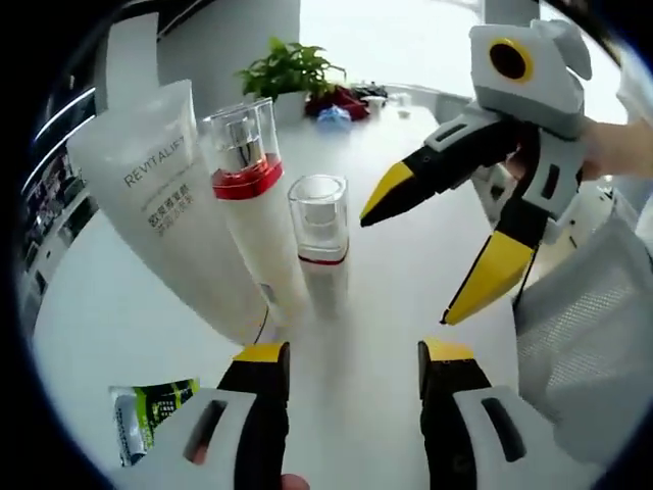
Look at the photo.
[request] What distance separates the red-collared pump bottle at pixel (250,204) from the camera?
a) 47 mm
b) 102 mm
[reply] b
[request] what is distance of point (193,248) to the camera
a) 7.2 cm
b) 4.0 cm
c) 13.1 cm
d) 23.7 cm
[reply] a
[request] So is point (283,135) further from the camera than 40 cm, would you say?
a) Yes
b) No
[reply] a
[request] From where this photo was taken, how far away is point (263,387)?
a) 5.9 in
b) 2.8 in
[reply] b
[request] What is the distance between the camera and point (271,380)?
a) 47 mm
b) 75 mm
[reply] b
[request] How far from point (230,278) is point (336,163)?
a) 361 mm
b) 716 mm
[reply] a
